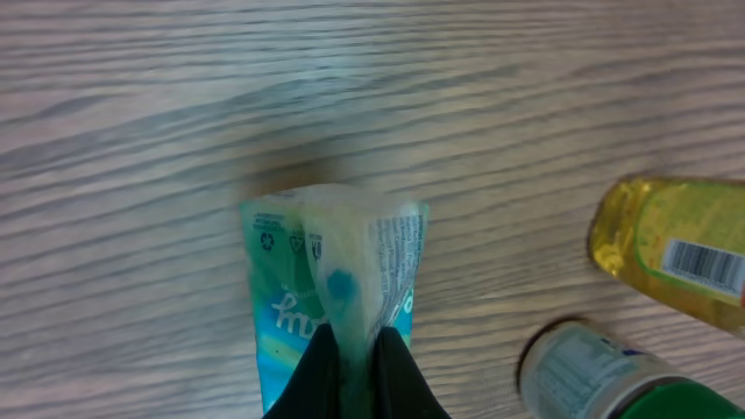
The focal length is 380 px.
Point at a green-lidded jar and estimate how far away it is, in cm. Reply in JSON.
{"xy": [590, 377], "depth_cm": 17.6}
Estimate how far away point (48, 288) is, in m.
0.161
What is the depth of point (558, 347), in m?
0.199
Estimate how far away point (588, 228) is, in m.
0.211
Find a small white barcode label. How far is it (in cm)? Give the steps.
Location: (707, 265)
Endpoints: (699, 283), (711, 248)
Size in pixels = sqrt((711 - 699)^2 + (283 - 248)^2) = 37 px
Actual size ≈ 1.5 cm
Depth = focal length * actual size / size in pixels = 380 * 1.5 / 37 = 15.4 cm
